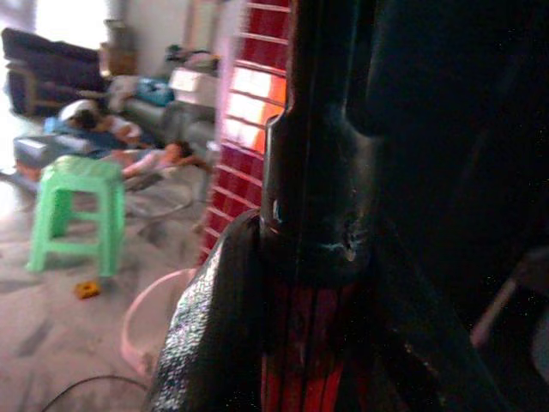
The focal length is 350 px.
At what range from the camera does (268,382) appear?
8.2 centimetres

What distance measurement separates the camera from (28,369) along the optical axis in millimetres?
973

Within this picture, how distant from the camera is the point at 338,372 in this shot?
7.7 cm

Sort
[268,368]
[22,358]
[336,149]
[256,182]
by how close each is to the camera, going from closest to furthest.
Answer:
[336,149] → [268,368] → [256,182] → [22,358]

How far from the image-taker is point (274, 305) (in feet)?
0.23

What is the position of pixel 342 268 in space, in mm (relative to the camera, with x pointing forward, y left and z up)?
(64, -12, -11)

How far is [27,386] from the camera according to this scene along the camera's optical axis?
0.93 metres

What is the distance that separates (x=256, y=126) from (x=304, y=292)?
2.191ft

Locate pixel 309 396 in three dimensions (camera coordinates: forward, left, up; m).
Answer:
(0.080, -0.008, -0.044)

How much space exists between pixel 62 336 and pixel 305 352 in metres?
1.28

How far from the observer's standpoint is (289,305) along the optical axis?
0.07 m

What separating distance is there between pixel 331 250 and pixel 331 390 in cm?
3.8

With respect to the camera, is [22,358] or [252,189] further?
[22,358]

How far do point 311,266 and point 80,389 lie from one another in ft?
3.83

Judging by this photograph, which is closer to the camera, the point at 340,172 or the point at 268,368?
the point at 340,172

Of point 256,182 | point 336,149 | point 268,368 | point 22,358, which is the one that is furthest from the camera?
point 22,358

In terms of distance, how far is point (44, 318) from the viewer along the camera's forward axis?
3.721 feet

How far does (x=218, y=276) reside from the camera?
0.211ft

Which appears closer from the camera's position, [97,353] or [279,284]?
[279,284]

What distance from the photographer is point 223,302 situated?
6.0cm

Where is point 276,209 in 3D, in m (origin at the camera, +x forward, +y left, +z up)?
(0.064, 0.000, 0.000)

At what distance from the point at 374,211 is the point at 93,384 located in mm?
1181
